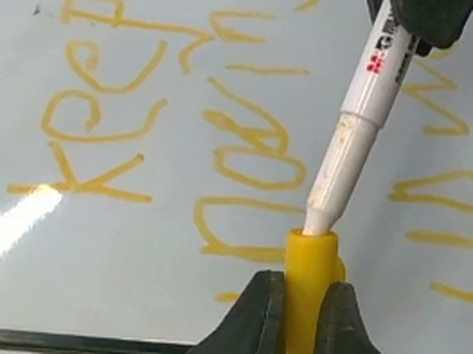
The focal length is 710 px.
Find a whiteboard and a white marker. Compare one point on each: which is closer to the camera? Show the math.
Whiteboard: at (110, 124), depth ≈ 28.2 cm
White marker: at (389, 51), depth ≈ 14.3 cm
Comparison: 14.3 < 28.2
Answer: white marker
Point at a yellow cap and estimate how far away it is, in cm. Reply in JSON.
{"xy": [313, 266], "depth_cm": 14.4}
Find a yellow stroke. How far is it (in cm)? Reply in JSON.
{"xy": [421, 236], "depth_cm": 28.2}
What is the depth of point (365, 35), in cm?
33.9
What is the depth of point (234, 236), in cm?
26.6
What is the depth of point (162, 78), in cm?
30.0
